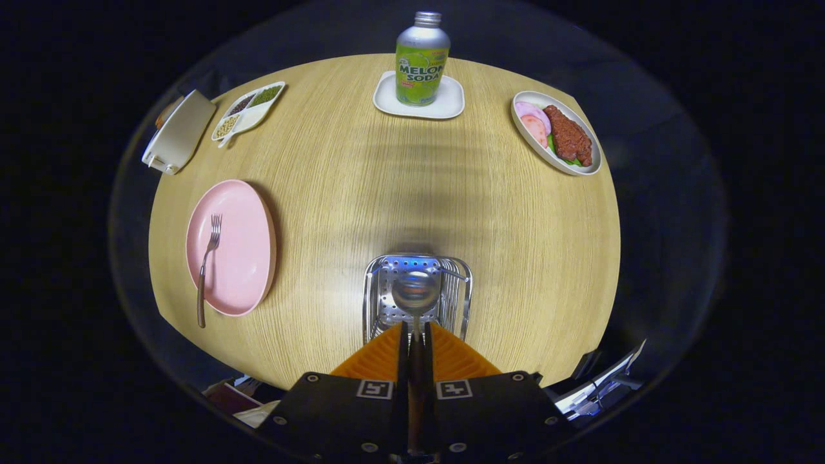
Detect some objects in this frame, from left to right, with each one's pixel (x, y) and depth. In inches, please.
- white square plate: [449, 102], 10.0 in
- brown meat patty: [571, 142], 9.3 in

